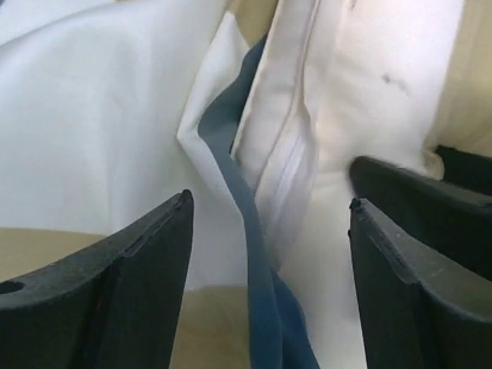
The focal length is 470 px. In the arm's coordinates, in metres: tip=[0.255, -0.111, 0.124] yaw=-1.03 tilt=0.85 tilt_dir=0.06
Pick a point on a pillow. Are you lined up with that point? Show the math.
Pillow: pixel (387, 42)
Going straight down, the gripper lands at: (213, 173)
Error right in the picture ~ 0.065 m
Error up in the picture ~ 0.056 m
Picture right, in the arm's axes = (cos(yaw), sin(yaw)) = (cos(-1.03), sin(-1.03)) = (0.515, -0.857)
Picture up, in the arm's axes = (-sin(yaw), cos(yaw)) = (0.857, 0.515)
Move = error right * picture right + error up * picture up = 0.065 * (0.515, -0.857) + 0.056 * (0.857, 0.515) = (0.081, -0.027) m
Target = tip + move = (0.255, -0.111) + (0.081, -0.027) = (0.336, -0.138) m
Length of the move = sqrt(0.081**2 + (-0.027)**2) = 0.085 m
Lined up (within 0.02 m)? 0.085 >= 0.02, so no
